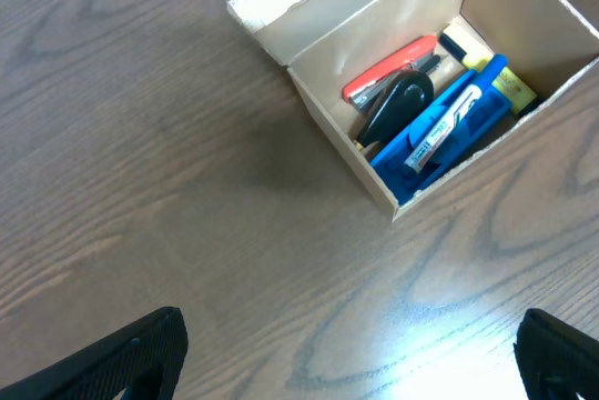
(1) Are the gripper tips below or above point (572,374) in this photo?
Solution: Above
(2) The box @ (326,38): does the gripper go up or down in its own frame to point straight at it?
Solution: Up
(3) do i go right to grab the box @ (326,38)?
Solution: No
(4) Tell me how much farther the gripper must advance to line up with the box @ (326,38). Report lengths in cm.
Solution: 22.3 cm
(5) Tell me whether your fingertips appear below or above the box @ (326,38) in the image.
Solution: Below
